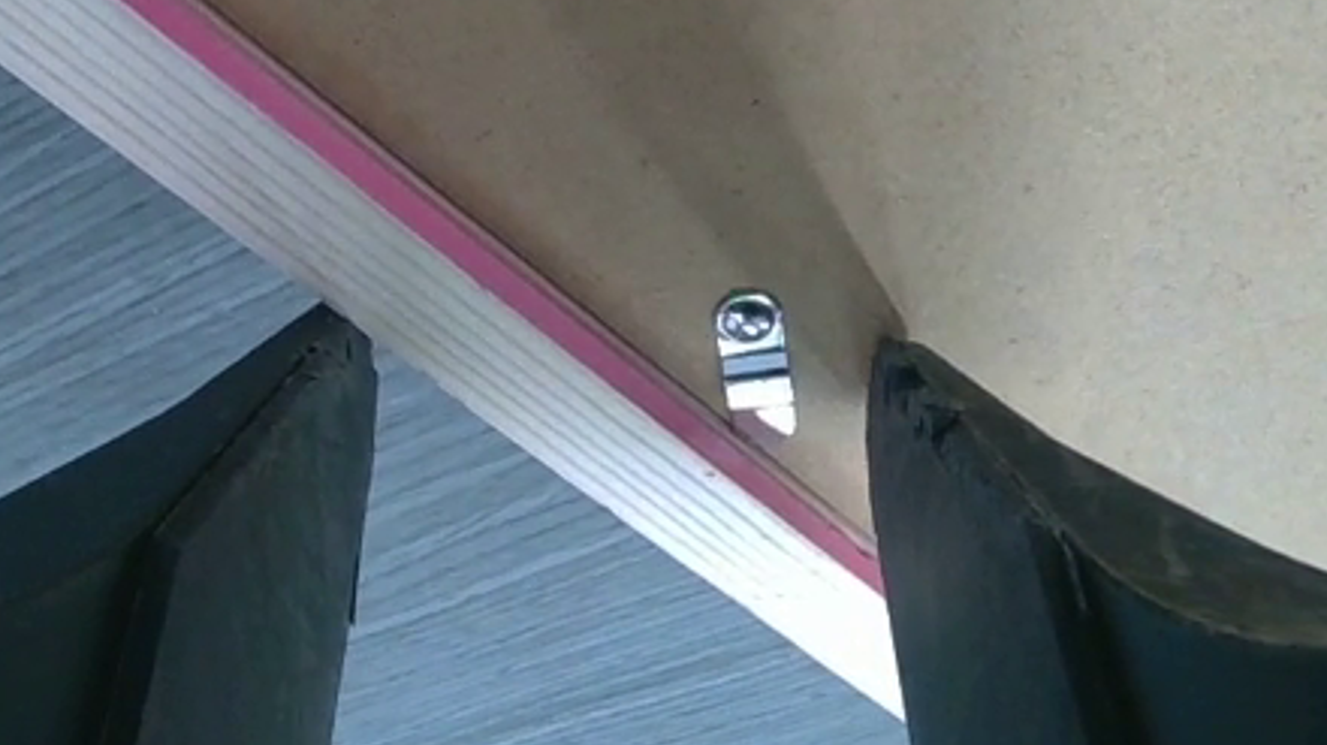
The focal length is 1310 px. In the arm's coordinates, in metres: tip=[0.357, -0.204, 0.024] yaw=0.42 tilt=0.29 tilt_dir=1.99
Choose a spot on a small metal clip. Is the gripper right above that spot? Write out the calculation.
Small metal clip: at (749, 327)
Where the gripper would land: (630, 290)
Offset right in the picture ≈ 0.014 m
Offset up in the picture ≈ -0.005 m
Picture right, in the arm's axes = (cos(yaw), sin(yaw)) = (cos(0.42), sin(0.42)) = (0.913, 0.408)
Picture up, in the arm's axes = (-sin(yaw), cos(yaw)) = (-0.408, 0.913)
Move = offset right × picture right + offset up × picture up = 0.014 × (0.913, 0.408) + (-0.005) × (-0.408, 0.913) = (0.015, 0.001) m
Goal = tip + move = (0.357, -0.204) + (0.015, 0.001) = (0.372, -0.203) m
Distance to move = √(0.015² + 0.001²) = 0.015 m
Lined up (within 0.02 m)? 0.015 < 0.02, so yes
